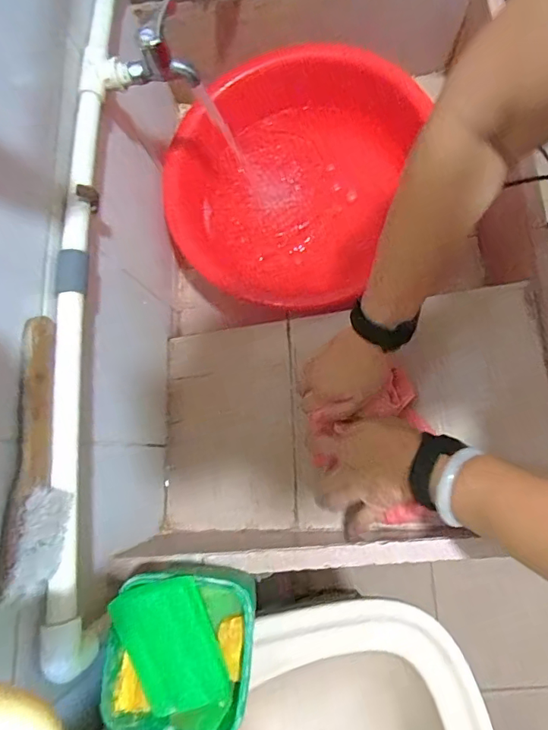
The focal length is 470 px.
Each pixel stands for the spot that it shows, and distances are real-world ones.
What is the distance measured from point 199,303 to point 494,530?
1.811 feet

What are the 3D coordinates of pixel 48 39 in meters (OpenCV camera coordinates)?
(-0.316, -0.468, 0.685)

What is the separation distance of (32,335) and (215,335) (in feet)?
0.957

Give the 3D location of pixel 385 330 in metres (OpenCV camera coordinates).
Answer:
(0.107, -0.034, 0.435)

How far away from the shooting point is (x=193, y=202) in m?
0.701

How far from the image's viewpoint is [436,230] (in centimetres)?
35.7

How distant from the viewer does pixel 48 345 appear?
1.342 feet

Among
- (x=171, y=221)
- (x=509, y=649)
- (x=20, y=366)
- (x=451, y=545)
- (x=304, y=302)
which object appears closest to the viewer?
(x=20, y=366)

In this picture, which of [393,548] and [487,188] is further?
[393,548]

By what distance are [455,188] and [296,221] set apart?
39.6cm

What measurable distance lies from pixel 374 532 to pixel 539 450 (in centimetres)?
20.9

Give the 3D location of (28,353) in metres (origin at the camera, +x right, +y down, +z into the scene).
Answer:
(-0.185, -0.012, 0.392)

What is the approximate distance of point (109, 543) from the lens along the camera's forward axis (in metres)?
0.617

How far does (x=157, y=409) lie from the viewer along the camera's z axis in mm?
682

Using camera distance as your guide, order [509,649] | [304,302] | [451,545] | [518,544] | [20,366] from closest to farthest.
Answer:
[518,544] < [20,366] < [451,545] < [304,302] < [509,649]

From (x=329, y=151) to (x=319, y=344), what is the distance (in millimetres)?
341

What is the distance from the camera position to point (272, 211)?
710 mm

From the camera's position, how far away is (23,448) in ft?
1.240

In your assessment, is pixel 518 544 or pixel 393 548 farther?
pixel 393 548

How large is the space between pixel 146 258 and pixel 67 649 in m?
0.542

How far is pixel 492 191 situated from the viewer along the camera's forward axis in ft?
1.101

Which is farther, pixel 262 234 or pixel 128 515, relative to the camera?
pixel 262 234

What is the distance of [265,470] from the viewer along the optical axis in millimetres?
623
